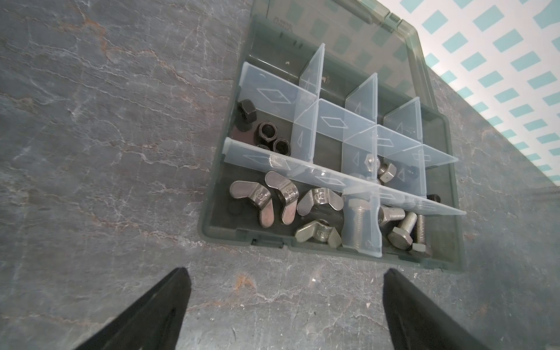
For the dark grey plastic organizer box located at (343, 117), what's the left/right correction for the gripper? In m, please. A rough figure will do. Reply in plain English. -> The side offset from the fingertips to the dark grey plastic organizer box located at (343, 117) works out to 0.07 m to the right.
